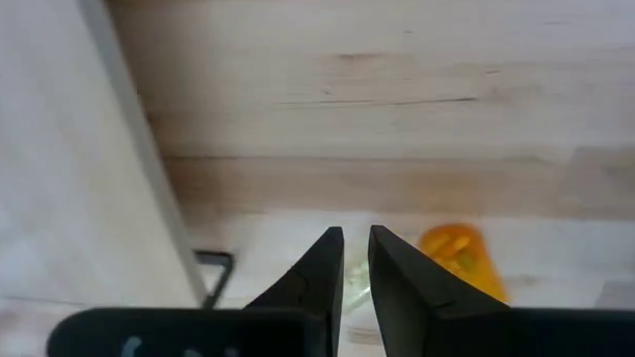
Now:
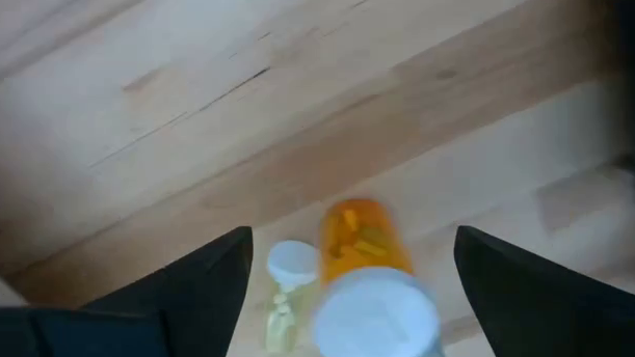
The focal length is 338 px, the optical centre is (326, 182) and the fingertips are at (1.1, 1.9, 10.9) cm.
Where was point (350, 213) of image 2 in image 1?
[465, 239]
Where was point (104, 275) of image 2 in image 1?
[217, 190]
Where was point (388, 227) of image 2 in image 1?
[482, 260]
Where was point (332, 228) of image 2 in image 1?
[439, 242]
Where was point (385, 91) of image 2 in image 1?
[550, 160]
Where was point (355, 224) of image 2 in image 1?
[461, 247]
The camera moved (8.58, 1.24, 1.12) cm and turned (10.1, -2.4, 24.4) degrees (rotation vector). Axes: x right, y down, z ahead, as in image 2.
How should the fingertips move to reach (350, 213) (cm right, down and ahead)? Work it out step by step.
Same point in image 1: (465, 239)
Lens distortion: small
Corrected for the turn = (465, 239) rotated by (-10.1, 2.4, -24.4) degrees = (511, 232)
Parallax in x = 511 - 350 = 161 px
Pixels from centre = 511 - 326 = 185 px
Depth = (focal length * move right - pixels from centre * move ahead) / parallax = (338 * 8.58 - 185 * 1.12) / 161 = (2900.04 - 207.2) / 161 = 2692.84 / 161 = 16.7 cm
Right of the camera = (x - centre x) * depth / focal length = (350 - 326) * 16.7 / 338 = 1.2 cm
Down from the camera = (y - centre y) * depth / focal length = (213 - 182) * 16.7 / 338 = 1.5 cm
Offset = (right, down, depth) - fingertips = (1.2, 1.5, 16.7) - (1.1, 1.9, 10.9) = (0.1, -0.4, 5.8) cm
Between the fingers? no
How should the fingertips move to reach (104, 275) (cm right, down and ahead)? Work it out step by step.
Same point in image 1: (217, 190)
Lens distortion: small
Corrected for the turn = (217, 190) rotated by (-10.1, 2.4, -24.4) degrees = (255, 291)
Parallax in x = 255 - 104 = 151 px
Pixels from centre = 255 - 326 = -71 px
Depth = (focal length * move right - pixels from centre * move ahead) / parallax = (338 * 8.58 - (-71) * 1.12) / 151 = (2900.04 - (-79.52)) / 151 = 2979.56 / 151 = 19.7 cm
Right of the camera ~ -13.1 cm
Down from the camera ~ 5.5 cm
Offset = (right, down, depth) - fingertips = (-13.1, 5.5, 19.7) - (1.1, 1.9, 10.9) = (-14.2, 3.6, 8.8) cm
Between the fingers? no
